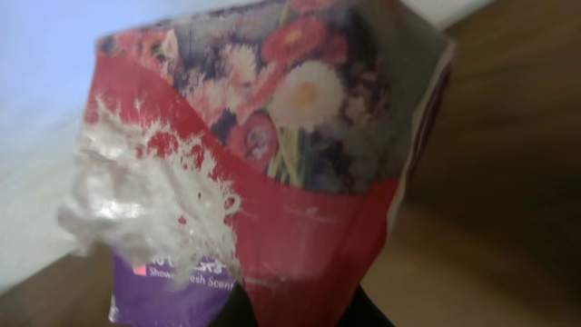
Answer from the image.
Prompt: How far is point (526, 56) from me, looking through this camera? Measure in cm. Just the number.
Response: 21.0

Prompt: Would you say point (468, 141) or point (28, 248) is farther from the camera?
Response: point (28, 248)

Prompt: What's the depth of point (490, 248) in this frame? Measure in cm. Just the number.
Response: 18.5

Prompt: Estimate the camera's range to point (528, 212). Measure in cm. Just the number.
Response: 18.1

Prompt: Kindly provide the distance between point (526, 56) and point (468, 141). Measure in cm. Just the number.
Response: 7.3

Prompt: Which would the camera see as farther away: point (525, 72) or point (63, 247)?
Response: point (63, 247)

